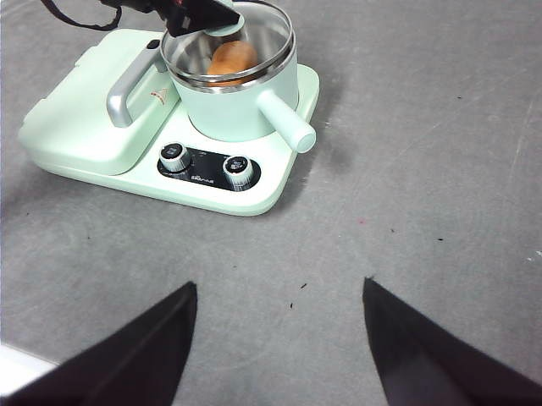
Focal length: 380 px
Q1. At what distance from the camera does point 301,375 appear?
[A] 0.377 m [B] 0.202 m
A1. [A]

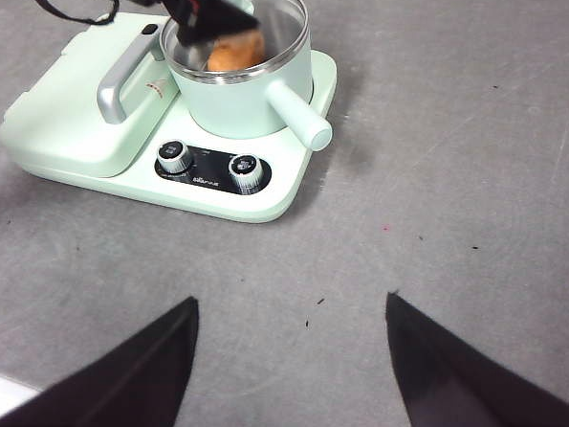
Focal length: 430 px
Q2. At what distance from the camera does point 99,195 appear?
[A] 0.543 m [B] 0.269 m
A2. [A]

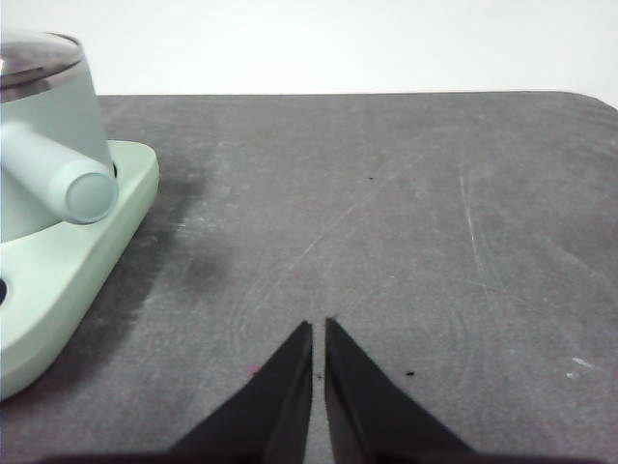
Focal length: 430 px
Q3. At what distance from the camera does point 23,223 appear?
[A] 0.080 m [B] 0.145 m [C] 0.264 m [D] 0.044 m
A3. [C]

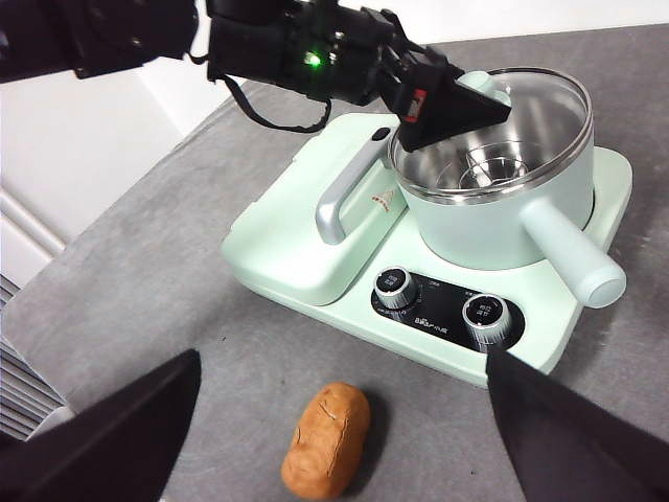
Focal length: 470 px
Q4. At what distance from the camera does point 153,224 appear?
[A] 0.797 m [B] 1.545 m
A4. [A]

